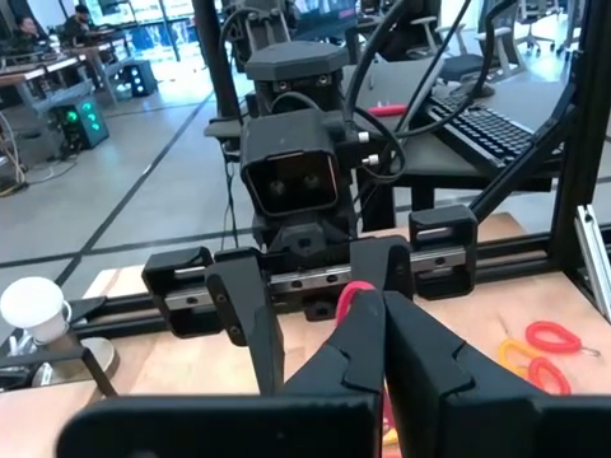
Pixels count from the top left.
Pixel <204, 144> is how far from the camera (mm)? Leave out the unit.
4166

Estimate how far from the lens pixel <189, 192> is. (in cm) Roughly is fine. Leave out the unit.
322

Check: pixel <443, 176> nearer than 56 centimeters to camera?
no

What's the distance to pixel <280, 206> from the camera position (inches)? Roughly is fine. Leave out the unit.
9

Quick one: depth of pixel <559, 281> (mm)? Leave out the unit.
550

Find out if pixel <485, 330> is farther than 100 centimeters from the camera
no

